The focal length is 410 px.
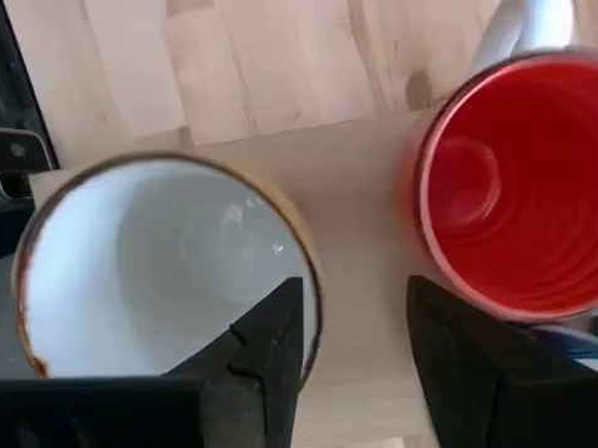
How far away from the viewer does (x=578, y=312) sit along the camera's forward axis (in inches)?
4.92

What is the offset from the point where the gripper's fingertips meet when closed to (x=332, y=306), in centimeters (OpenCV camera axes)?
(0.3, 3.1, 13.2)

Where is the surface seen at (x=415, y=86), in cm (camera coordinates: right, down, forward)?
(7.8, -9.1, 26.4)

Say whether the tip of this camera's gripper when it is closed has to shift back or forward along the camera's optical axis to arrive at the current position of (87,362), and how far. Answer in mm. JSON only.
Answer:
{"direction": "forward", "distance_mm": 29}

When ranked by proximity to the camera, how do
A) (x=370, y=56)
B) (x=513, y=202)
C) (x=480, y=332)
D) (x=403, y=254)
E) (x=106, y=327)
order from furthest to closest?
(x=370, y=56)
(x=403, y=254)
(x=513, y=202)
(x=106, y=327)
(x=480, y=332)

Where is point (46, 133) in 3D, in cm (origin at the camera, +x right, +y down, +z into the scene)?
(-17.2, -6.2, 28.3)

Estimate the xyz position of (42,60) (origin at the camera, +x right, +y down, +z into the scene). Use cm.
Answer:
(-17.1, -10.9, 27.6)

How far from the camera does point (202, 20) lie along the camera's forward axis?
26.7cm

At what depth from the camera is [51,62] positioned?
0.276 m

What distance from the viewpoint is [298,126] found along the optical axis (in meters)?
0.271

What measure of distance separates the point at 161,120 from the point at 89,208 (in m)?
0.161

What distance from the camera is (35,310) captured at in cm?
12.4

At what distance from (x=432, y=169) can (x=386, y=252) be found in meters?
0.054

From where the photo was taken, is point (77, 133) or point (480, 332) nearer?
point (480, 332)

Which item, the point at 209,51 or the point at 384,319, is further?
the point at 209,51

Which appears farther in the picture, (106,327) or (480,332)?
(106,327)

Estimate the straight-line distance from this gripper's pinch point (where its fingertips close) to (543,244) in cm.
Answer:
10.2

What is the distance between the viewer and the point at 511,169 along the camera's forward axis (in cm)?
20.1

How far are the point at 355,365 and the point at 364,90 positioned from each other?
0.581ft

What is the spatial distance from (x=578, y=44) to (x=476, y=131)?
0.417 ft

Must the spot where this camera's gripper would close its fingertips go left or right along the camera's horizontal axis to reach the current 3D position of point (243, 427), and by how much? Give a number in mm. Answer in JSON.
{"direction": "left", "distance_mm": 23}

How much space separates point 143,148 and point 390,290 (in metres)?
0.189

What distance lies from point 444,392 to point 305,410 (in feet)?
0.629

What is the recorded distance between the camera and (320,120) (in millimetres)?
270

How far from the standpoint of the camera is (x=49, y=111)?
0.919 feet

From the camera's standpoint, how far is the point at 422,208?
0.125m

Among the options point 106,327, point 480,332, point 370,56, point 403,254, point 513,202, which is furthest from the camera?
point 370,56
